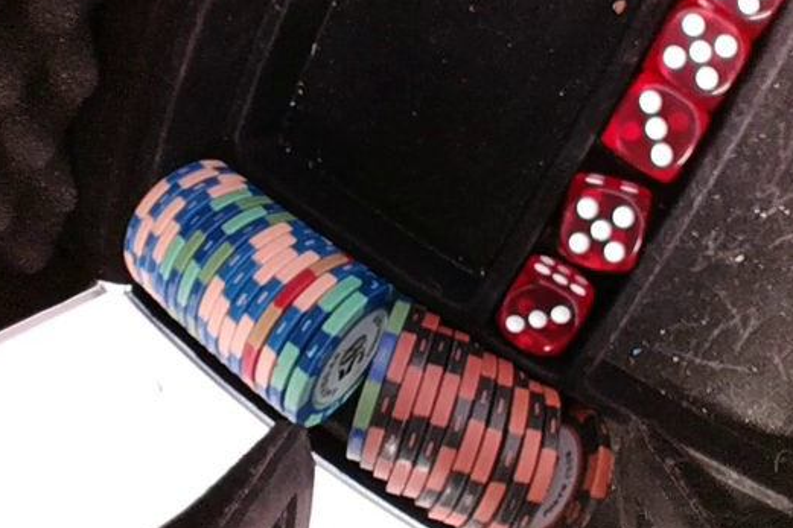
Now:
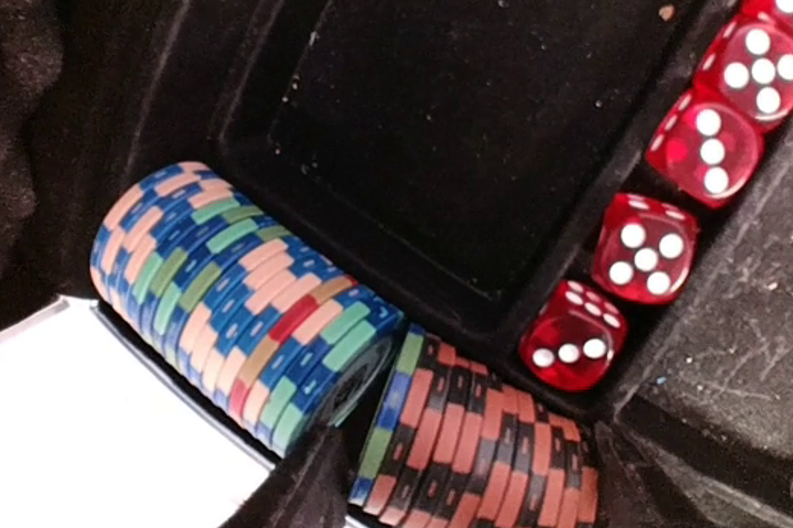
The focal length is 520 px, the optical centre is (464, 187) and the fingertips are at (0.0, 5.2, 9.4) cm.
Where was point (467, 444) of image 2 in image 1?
[445, 401]
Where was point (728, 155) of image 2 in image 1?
[671, 131]
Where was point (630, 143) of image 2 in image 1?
[586, 126]
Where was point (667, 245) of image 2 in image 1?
[619, 216]
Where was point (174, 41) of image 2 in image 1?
[191, 56]
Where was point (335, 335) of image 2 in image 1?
[331, 304]
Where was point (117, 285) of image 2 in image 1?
[147, 265]
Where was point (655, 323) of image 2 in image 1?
[618, 292]
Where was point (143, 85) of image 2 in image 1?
[167, 94]
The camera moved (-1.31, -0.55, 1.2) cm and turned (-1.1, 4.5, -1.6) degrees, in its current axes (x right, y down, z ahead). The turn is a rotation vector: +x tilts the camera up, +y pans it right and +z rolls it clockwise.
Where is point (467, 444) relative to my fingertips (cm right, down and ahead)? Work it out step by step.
Match in image 1: (445, 401)
Lens distortion: large, but it has little effect on this depth
Without the rotation = (445, 401) rotated by (1.1, -4.5, 1.6) degrees = (398, 390)
Disparity in x = 398 − 467 = -69 px
Pixels from centre = 398 − 464 = -66 px
Depth = (focal length × move right − pixels from centre × move ahead) ÷ disparity = (520 × (-1.31) − (-66) × 1.2) ÷ (-69) = (-681.2 − (-79.2)) ÷ (-69) = -602 ÷ (-69) = 8.7 cm
Right of the camera ≈ 0.1 cm
Down from the camera ≈ 4.7 cm
Offset = (right, down, depth) − fingertips = (0.1, 4.7, 8.7) − (0.0, 5.2, 9.4) = (0.1, -0.5, -0.7) cm
If I closed now, would that point be between the fingertips? yes
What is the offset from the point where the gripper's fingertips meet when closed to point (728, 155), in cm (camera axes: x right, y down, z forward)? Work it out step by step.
Match in image 1: (671, 131)
Lens distortion: too large to triangulate
Depth by eye ≈ 7.8 cm
Right of the camera ≈ 4.4 cm
Down from the camera ≈ -0.5 cm
Offset = (right, down, depth) − fingertips = (4.4, -0.5, 7.8) − (0.0, 5.2, 9.4) = (4.4, -5.7, -1.6) cm
If I closed now, would that point be between the fingertips? no
